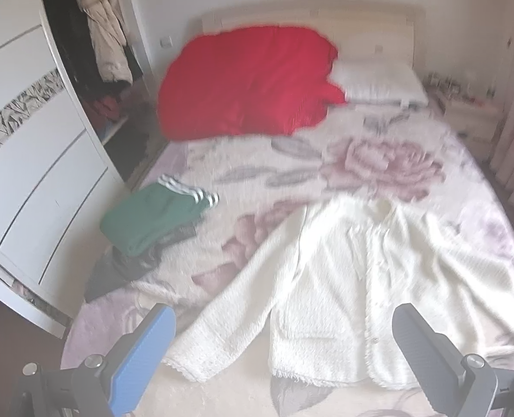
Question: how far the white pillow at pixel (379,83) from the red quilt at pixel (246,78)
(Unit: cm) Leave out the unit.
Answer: 72.6

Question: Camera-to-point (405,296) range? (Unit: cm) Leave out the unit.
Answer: 50.0

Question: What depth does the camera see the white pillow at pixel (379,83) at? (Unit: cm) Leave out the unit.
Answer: 120.3

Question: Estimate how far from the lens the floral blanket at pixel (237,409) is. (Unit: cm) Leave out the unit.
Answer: 41.0

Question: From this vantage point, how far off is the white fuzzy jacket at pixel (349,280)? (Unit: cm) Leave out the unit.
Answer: 56.2

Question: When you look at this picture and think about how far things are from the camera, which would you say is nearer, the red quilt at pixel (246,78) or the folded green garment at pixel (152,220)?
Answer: folded green garment

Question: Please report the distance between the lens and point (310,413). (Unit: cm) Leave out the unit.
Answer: 38.2

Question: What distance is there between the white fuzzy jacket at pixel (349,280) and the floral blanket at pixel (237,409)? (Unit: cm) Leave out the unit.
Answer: 38.2

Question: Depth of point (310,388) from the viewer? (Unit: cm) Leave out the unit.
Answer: 41.8

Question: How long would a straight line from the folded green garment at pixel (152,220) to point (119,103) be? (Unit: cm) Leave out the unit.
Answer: 140.5

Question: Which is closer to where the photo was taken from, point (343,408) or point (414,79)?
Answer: point (343,408)

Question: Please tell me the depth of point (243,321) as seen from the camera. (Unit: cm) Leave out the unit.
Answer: 51.1

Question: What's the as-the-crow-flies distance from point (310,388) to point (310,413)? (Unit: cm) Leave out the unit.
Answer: 5.5

